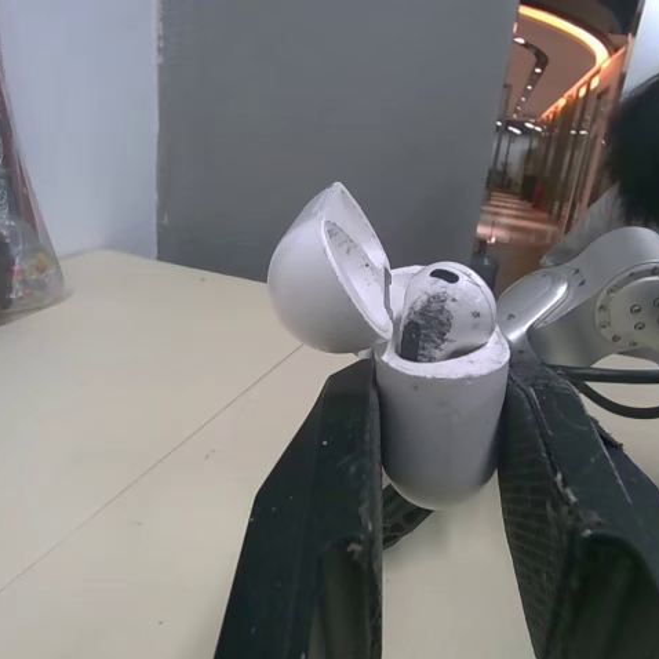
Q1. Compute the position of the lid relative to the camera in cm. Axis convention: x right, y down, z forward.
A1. [-0.9, -0.8, 7.2]

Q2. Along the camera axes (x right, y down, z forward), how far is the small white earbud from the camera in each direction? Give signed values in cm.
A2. [0.8, -0.2, 7.7]

